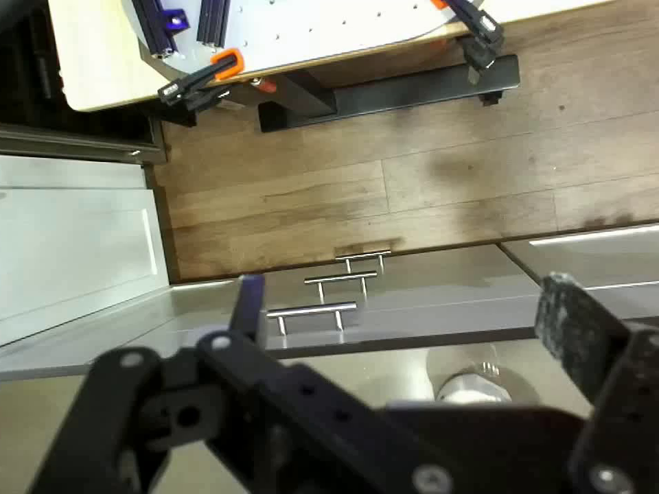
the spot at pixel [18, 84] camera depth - 39.5 inches
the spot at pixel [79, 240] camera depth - 44.0 inches
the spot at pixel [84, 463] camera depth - 3.1 inches
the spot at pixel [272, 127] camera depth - 57.3 inches
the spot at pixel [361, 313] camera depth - 27.4 inches
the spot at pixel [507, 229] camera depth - 53.8 inches
